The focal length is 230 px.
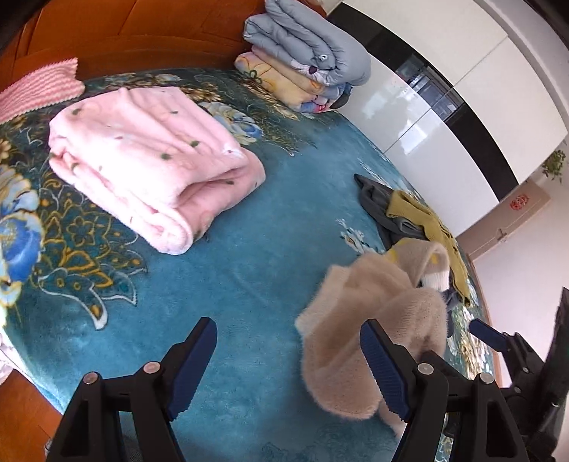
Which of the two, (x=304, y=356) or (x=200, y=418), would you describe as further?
(x=304, y=356)

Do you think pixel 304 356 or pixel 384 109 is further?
pixel 384 109

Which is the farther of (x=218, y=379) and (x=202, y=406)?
(x=218, y=379)

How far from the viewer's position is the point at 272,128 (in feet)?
2.119

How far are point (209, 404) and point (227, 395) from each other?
2.2cm

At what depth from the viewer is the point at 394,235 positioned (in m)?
0.585

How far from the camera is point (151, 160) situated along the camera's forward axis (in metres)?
0.192

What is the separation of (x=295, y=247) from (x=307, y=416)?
0.250m

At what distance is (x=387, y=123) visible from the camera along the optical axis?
156.5cm

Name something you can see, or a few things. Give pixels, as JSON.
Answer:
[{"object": "wooden headboard", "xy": [138, 31]}]

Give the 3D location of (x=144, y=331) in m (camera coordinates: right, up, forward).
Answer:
(-0.132, -0.090, 0.174)

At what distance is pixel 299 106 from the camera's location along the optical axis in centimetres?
88.2

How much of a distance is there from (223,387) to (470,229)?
156.37 inches

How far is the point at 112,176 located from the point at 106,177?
1.1cm

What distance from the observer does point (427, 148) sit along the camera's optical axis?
5.037 ft

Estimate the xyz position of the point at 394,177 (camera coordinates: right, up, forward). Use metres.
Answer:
(0.613, 0.315, 1.195)

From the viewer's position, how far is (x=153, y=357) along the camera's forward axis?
0.538 feet

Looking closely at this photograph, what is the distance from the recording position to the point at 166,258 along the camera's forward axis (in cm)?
23.5
